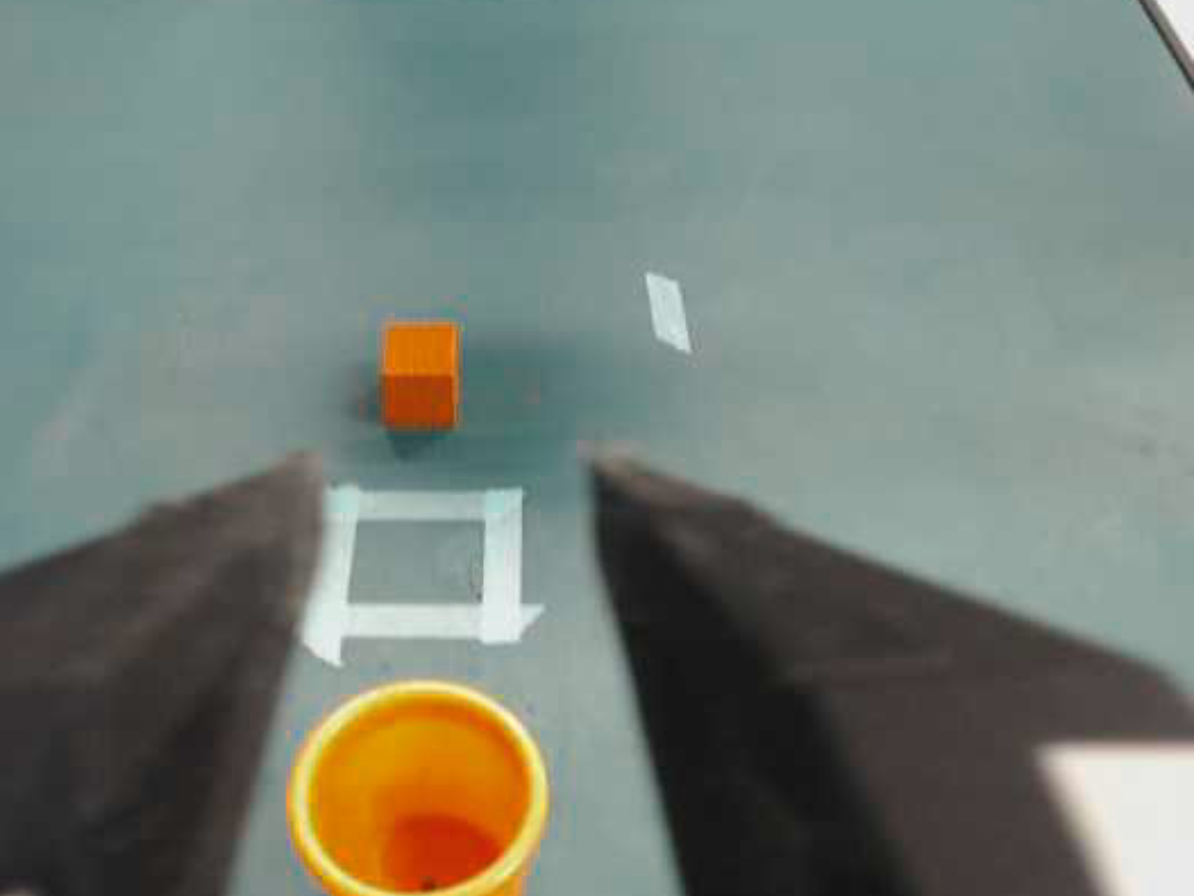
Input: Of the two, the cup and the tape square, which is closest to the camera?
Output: The cup.
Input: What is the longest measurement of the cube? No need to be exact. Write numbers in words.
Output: Four centimetres.
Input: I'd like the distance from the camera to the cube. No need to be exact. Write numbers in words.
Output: Forty-seven centimetres.
